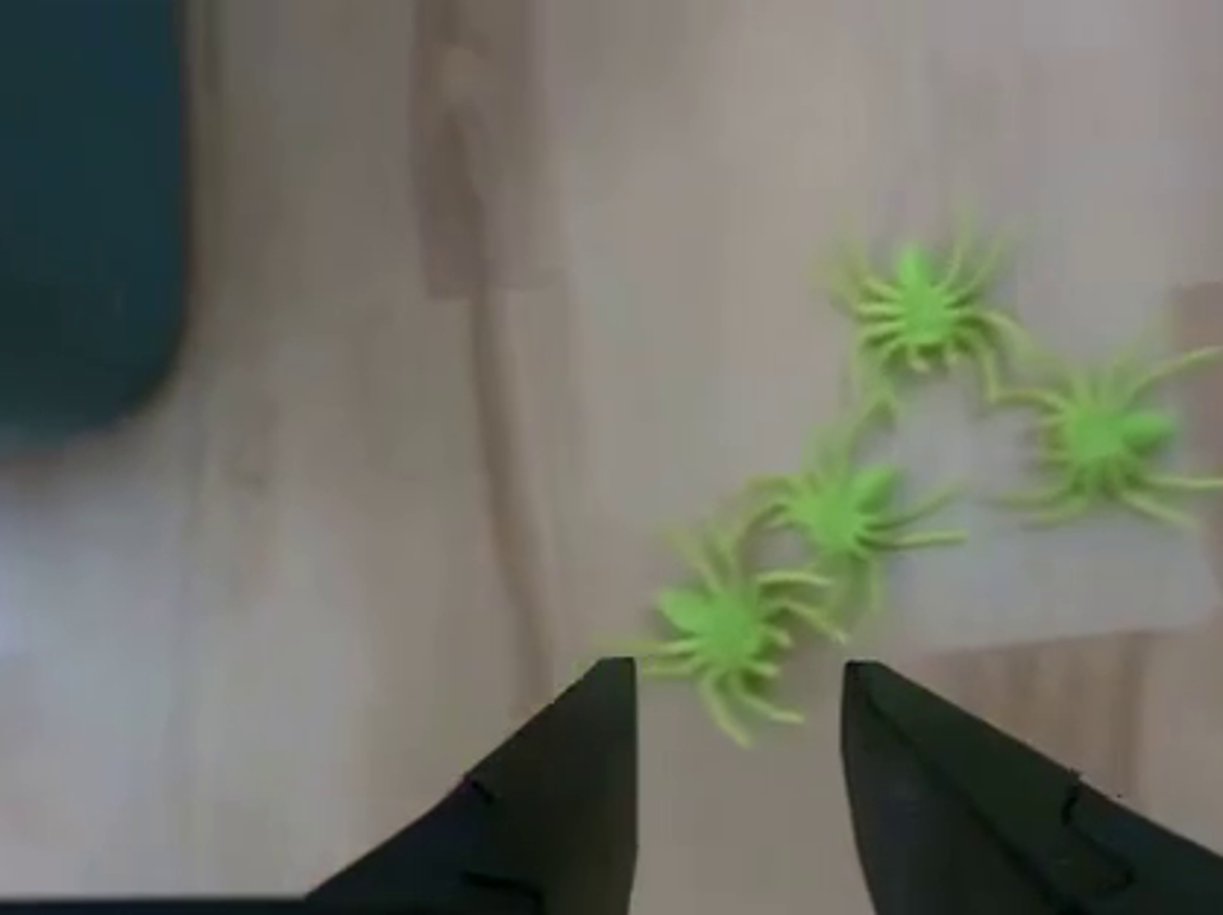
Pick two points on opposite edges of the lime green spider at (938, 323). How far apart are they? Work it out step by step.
Actual span ≈ 2.0 cm
Endpoints: (859, 343), (996, 309)
Span in pixels = √((996 − 859)² + (343 − 309)²) = 141 px
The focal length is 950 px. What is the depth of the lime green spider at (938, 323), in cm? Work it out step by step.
Depth = focal length × actual span / span in pixels = 950 × 2.0 / 141 = 13.5 cm
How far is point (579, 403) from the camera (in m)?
0.146
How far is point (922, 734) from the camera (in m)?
0.085
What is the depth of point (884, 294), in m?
0.141
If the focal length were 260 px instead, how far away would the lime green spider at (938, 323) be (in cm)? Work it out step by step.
Depth = focal length × actual span / span in pixels = 260 × 2.0 / 141 = 3.7 cm
